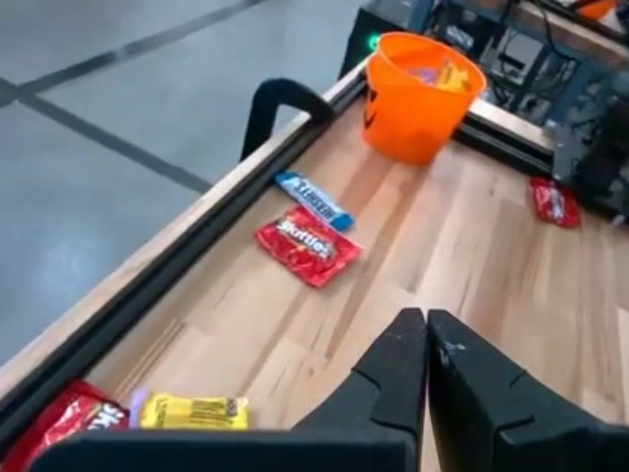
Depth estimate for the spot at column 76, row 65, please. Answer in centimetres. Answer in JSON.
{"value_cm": 222}
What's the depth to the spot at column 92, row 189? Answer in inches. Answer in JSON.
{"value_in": 67}
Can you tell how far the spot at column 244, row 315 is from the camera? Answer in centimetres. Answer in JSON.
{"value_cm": 41}
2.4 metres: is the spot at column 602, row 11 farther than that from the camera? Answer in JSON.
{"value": false}
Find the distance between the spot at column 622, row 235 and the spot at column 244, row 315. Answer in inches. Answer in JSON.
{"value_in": 21}
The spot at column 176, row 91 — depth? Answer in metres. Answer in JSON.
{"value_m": 2.27}
